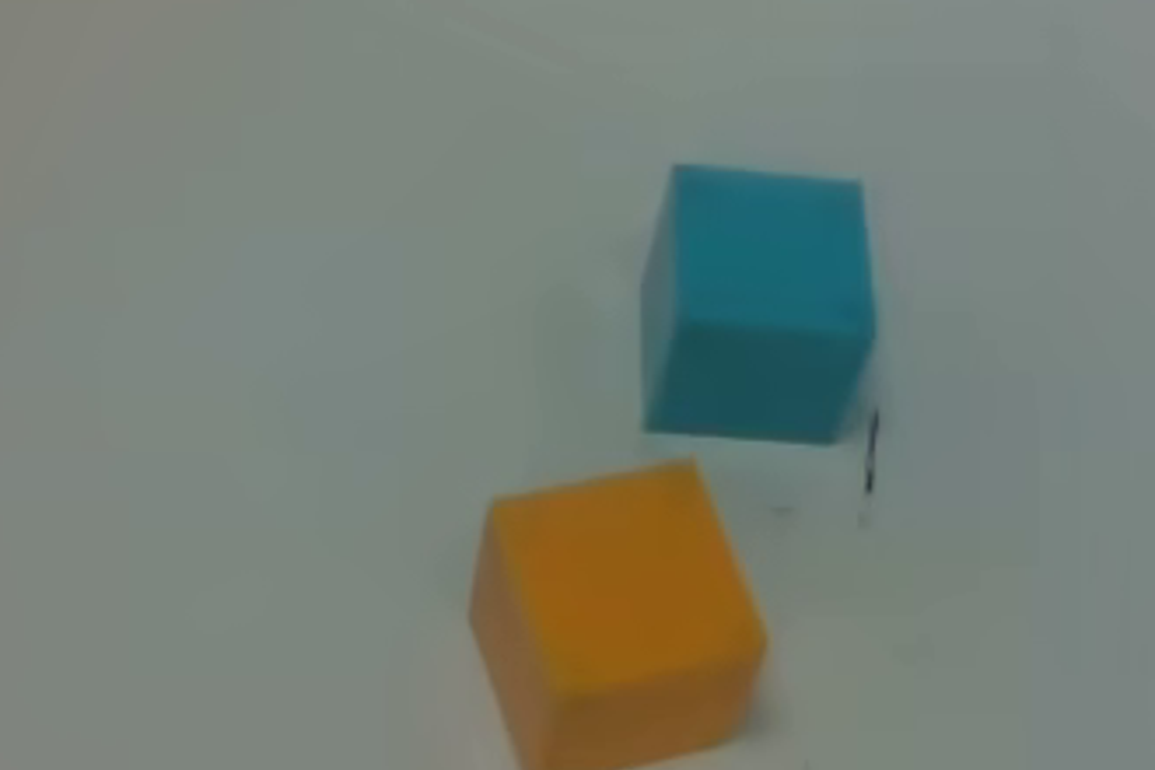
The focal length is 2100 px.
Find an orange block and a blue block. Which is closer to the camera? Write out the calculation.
Orange block: at (614, 617), depth ~ 36.8 cm
Blue block: at (761, 292), depth ~ 41.6 cm
Depths: 36.8 < 41.6
Answer: orange block
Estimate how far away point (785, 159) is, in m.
0.497
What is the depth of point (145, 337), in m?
0.441
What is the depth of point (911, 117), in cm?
51.3
